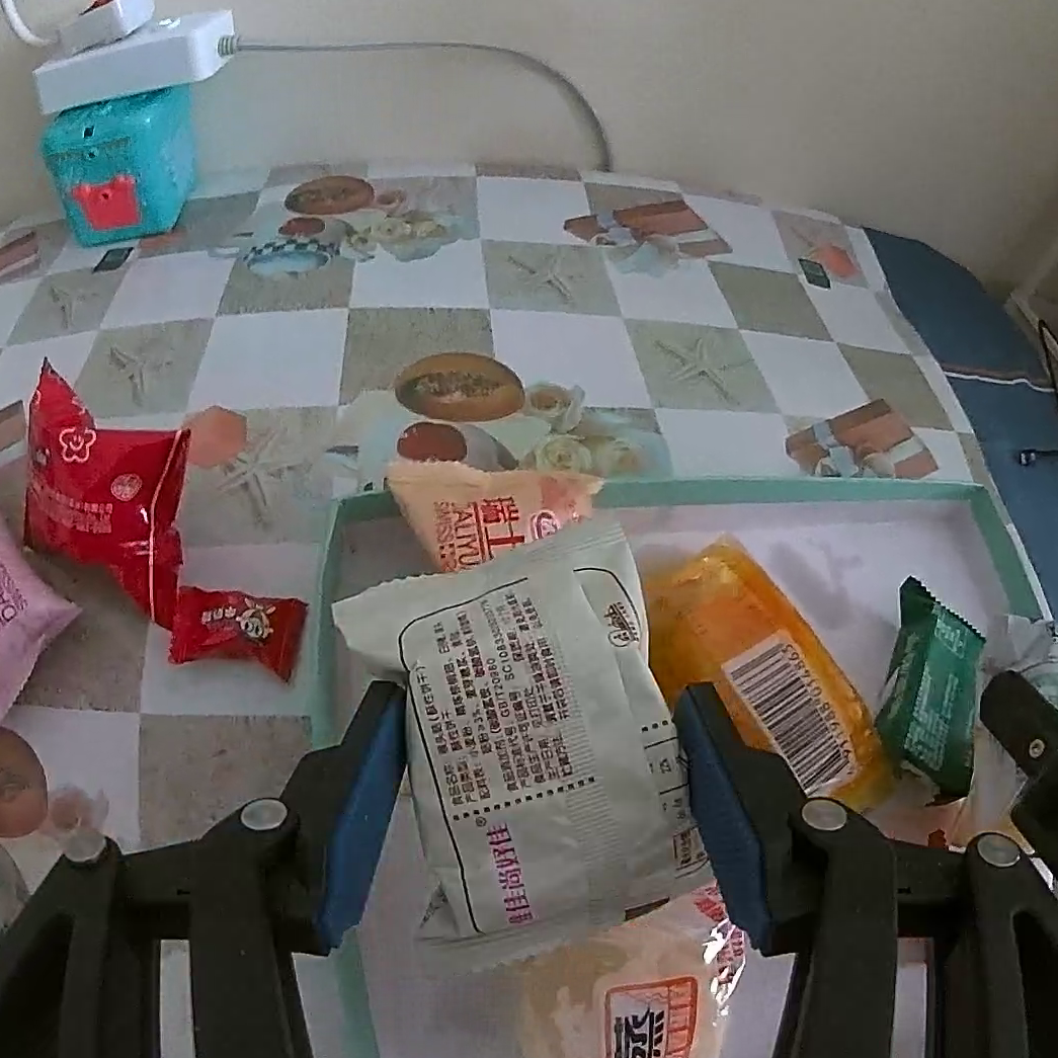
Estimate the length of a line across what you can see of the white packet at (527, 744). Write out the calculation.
Real size ≈ 4.9 cm
Edge pixels: (410, 777), (666, 707)
Size in pixels = √((666 - 410)² + (777 - 707)²) = 265 px
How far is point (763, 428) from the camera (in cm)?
27.4
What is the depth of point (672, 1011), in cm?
11.6
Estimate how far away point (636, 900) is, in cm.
10.0
